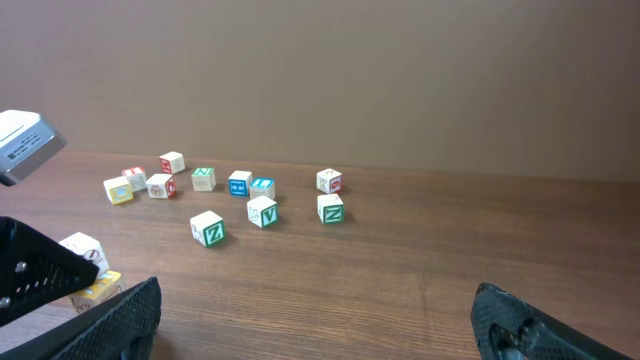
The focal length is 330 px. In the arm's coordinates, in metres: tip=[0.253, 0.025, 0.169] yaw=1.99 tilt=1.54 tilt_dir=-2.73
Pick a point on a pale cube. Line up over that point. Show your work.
Pale cube: at (261, 206)
Going straight down, the gripper lands: below the picture
Error right in the picture ≈ -0.075 m
Error up in the picture ≈ 0.310 m
Picture right, in the arm's axes = (cos(yaw), sin(yaw)) = (cos(1.99), sin(1.99)) = (-0.407, 0.913)
Picture up, in the arm's axes = (-sin(yaw), cos(yaw)) = (-0.913, -0.407)
Move = error right × picture right + error up × picture up = -0.075 × (-0.407, 0.913) + 0.310 × (-0.913, -0.407) = (-0.253, -0.195) m
Goal = tip + move = (0.253, 0.025) + (-0.253, -0.195) = (0.000, -0.170) m
Distance to move = √((-0.253)² + (-0.195)²) = 0.319 m
Lined up to begin with (within 0.02 m)? 0.319 ≥ 0.02, so no
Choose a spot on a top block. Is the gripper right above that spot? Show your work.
Top block: at (330, 178)
Going straight down, the gripper lands: below the picture
Error right in the picture ≈ 0.022 m
Error up in the picture ≈ 0.401 m
Picture right, in the arm's axes = (cos(yaw), sin(yaw)) = (cos(1.99), sin(1.99)) = (-0.407, 0.913)
Picture up, in the arm's axes = (-sin(yaw), cos(yaw)) = (-0.913, -0.407)
Move = error right × picture right + error up × picture up = 0.022 × (-0.407, 0.913) + 0.401 × (-0.913, -0.407) = (-0.375, -0.143) m
Goal = tip + move = (0.253, 0.025) + (-0.375, -0.143) = (-0.122, -0.118) m
Distance to move = √((-0.375)² + (-0.143)²) = 0.401 m
Lined up (within 0.02 m)? 0.401 ≥ 0.02, so no
